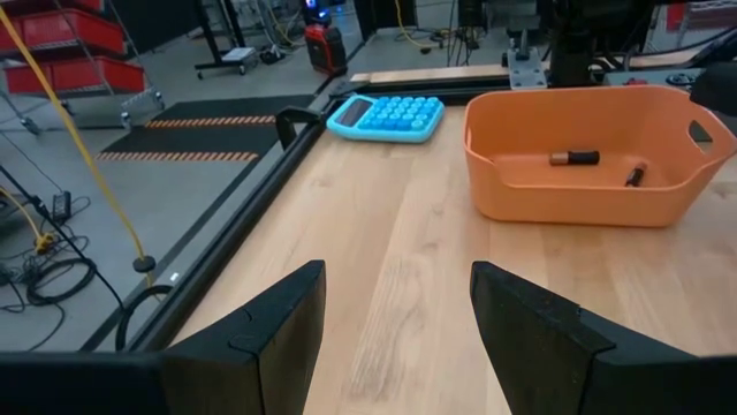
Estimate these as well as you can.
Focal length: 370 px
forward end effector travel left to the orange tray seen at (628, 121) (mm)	299
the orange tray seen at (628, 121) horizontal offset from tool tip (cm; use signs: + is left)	-25.6
